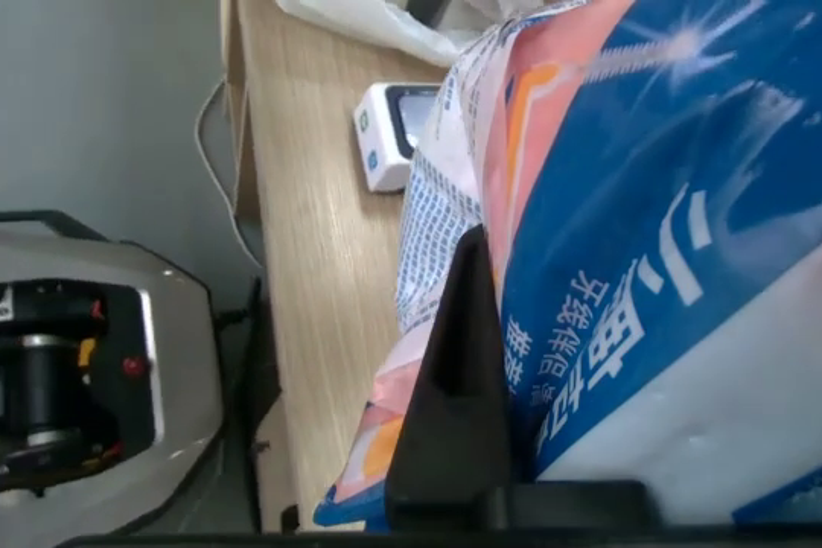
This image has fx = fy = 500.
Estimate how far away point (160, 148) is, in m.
1.135
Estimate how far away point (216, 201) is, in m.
1.148
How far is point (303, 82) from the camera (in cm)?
50.8
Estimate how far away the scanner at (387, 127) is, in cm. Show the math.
Actual size ~ 10.6 cm
Endpoints: (367, 186), (403, 83)
Size in pixels = sqrt((403 - 367)**2 + (186 - 83)**2) = 109 px
Depth = focal length * actual size / size in pixels = 500 * 10.6 / 109 = 48.6 cm
